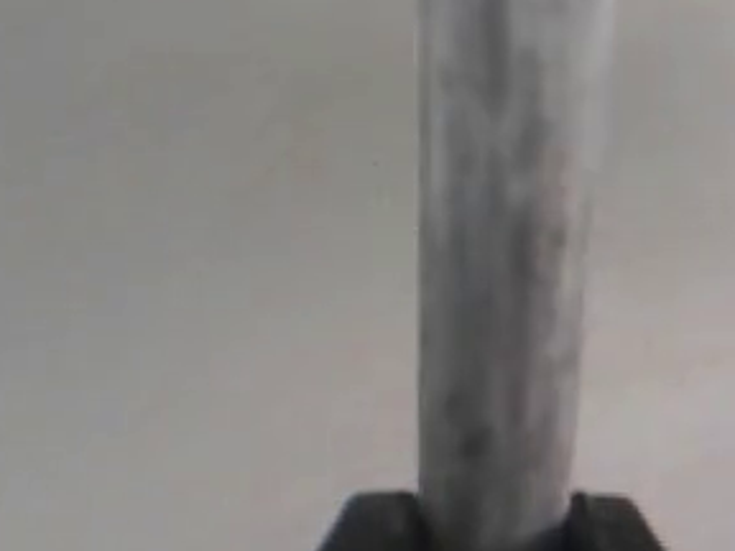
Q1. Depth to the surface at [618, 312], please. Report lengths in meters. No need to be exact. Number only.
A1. 0.28

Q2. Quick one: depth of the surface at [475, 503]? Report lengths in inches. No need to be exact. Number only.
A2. 5

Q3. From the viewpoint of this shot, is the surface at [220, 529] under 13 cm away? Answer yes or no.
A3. no

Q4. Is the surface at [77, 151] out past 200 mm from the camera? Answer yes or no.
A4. yes

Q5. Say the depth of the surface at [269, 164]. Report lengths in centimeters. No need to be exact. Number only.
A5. 27

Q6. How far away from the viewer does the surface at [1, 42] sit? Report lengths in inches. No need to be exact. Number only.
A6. 11

